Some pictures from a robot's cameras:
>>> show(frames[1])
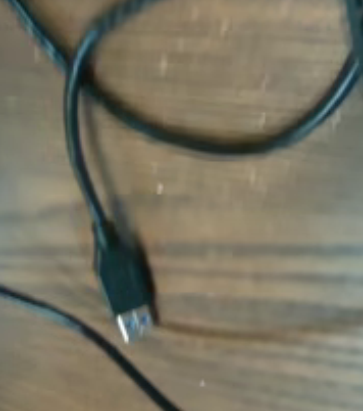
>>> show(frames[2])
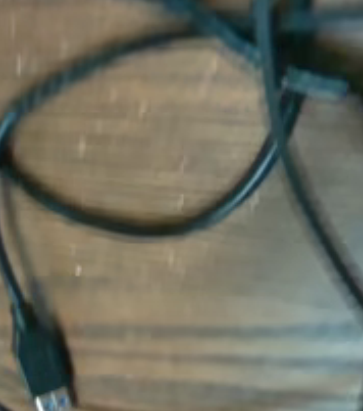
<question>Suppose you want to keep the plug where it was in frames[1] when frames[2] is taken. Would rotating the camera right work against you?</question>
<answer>yes</answer>
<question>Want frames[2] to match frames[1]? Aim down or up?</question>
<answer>down</answer>
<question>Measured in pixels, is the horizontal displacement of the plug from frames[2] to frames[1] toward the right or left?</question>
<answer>right</answer>
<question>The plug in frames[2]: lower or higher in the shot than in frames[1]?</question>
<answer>lower</answer>
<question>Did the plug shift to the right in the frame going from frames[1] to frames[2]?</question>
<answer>no</answer>
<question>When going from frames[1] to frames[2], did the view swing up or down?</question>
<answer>up</answer>
